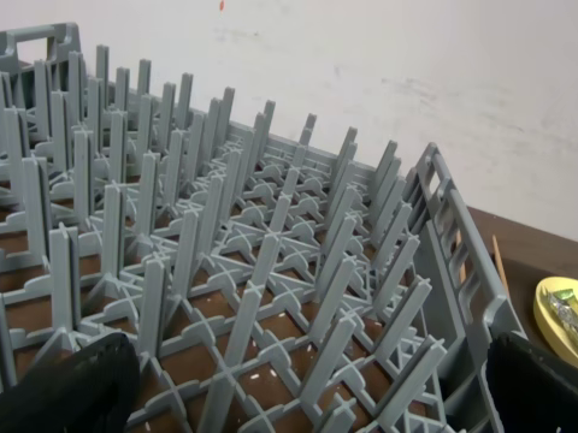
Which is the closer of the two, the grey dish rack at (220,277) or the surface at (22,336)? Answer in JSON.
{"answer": "surface at (22,336)"}
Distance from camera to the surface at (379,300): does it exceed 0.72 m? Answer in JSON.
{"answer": false}
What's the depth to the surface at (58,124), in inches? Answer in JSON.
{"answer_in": 14.1}
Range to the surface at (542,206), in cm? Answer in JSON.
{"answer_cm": 59.9}
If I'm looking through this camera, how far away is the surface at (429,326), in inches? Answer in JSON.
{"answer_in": 12.9}
